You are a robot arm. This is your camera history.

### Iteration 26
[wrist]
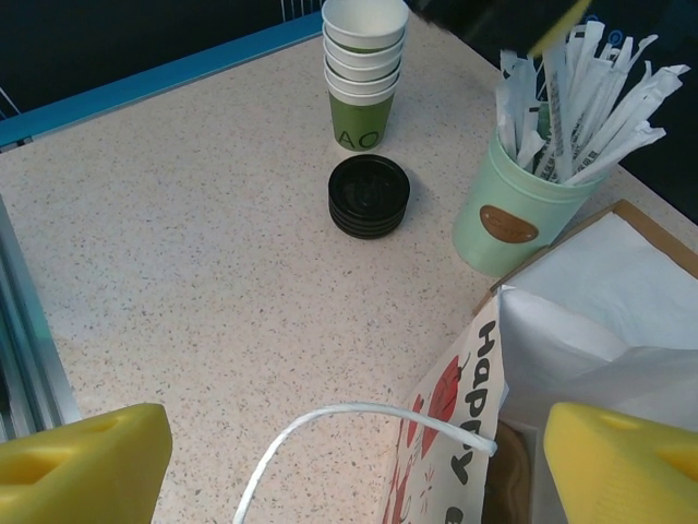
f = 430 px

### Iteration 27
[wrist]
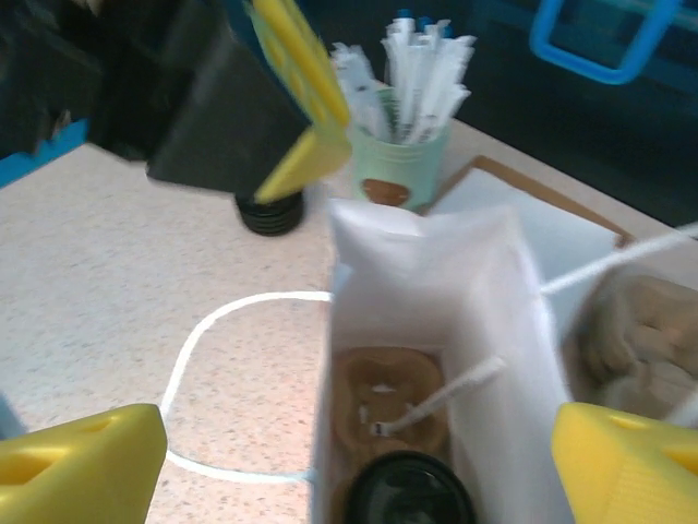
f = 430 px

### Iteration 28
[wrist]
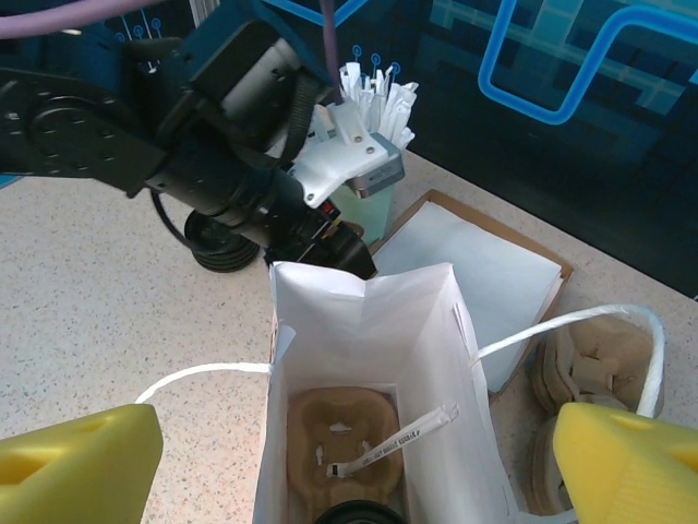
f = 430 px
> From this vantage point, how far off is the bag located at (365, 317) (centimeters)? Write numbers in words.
twenty-eight centimetres
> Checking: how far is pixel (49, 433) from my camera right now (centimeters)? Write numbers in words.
eight centimetres
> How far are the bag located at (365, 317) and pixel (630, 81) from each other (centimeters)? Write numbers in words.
forty-three centimetres
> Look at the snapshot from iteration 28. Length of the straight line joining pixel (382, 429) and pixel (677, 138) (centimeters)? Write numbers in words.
forty-six centimetres
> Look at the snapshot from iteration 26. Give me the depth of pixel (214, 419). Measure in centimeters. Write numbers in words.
forty centimetres
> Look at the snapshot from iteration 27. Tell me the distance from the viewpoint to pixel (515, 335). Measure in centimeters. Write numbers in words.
twenty-four centimetres
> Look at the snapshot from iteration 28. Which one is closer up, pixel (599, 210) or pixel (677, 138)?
pixel (677, 138)
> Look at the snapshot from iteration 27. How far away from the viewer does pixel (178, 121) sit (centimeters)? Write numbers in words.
thirteen centimetres
